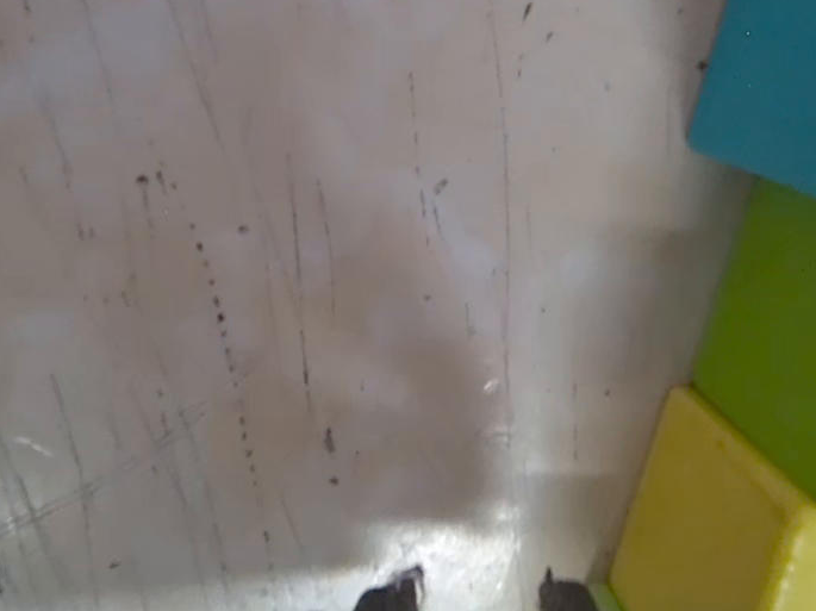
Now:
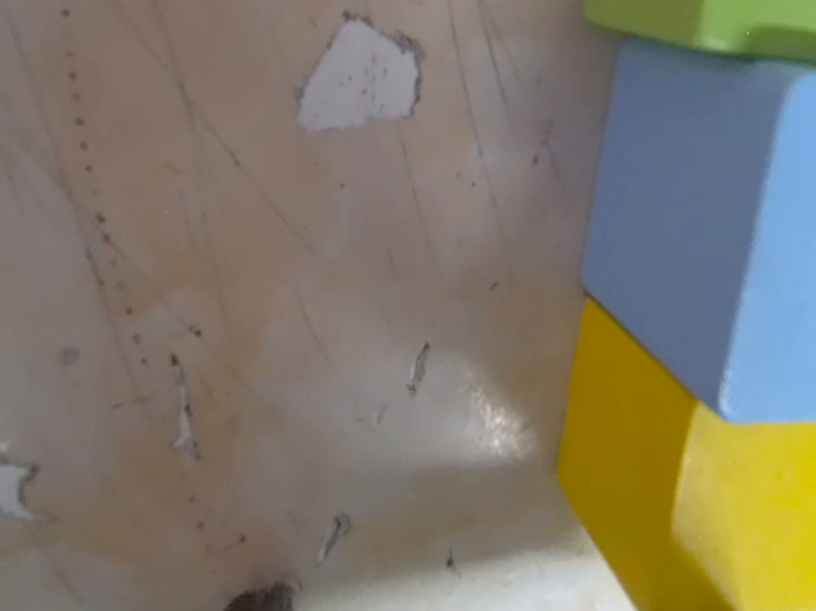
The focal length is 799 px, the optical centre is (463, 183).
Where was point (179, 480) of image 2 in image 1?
out of view
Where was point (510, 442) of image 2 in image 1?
out of view
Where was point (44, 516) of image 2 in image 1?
out of view
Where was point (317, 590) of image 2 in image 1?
out of view
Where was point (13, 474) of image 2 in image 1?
out of view
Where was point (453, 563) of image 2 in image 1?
out of view
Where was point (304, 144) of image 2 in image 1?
out of view
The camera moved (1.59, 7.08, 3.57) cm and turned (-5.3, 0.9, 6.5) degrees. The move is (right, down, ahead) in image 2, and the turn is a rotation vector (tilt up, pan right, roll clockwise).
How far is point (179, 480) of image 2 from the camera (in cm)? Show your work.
Match in image 1: out of view, so can't triangulate
Estimated depth ≈ 8.8 cm
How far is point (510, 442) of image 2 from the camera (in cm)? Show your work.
Match in image 1: out of view, so can't triangulate
Estimated depth ≈ 10.0 cm
